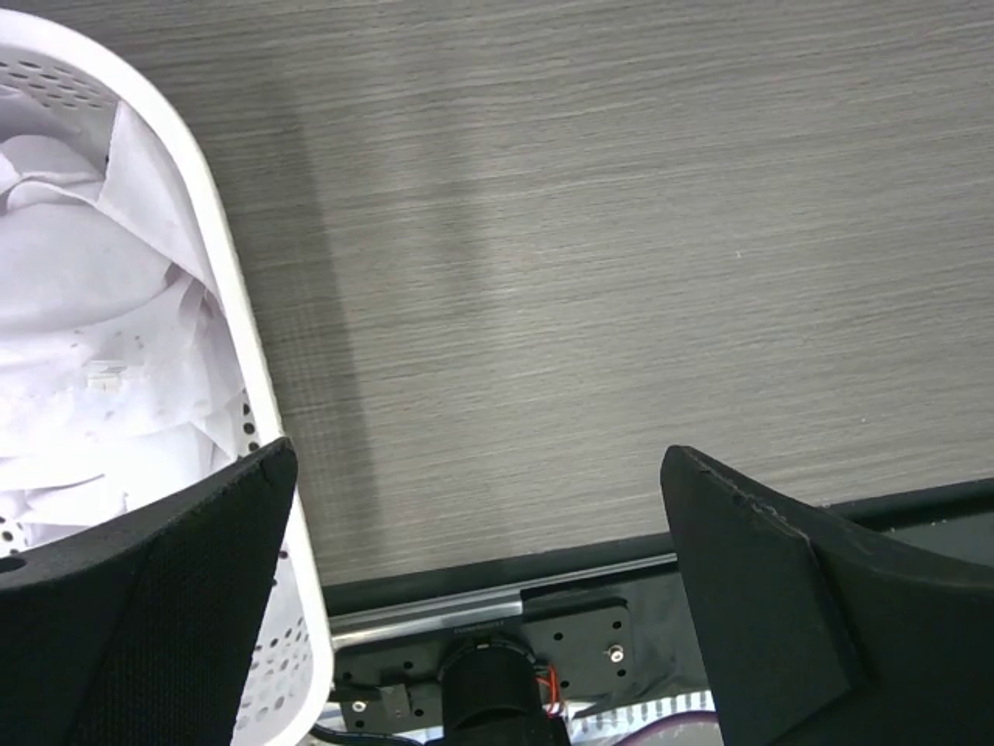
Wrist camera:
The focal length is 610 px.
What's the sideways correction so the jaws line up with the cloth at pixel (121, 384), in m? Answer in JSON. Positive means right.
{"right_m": -0.153}
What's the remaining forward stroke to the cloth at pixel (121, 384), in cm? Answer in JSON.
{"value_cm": 7.9}
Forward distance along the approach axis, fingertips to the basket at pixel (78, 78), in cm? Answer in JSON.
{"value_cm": 16.1}
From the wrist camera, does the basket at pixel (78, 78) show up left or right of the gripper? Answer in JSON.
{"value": "left"}
